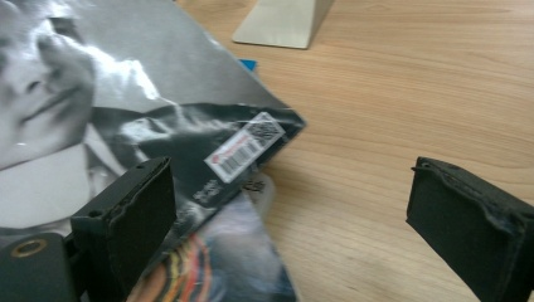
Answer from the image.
To grasp the barcode sticker, the gripper must open about 15 millimetres.
The true length of the barcode sticker, not its pixel size, is 38 millimetres.
The barcode sticker is at a depth of 132 millimetres.
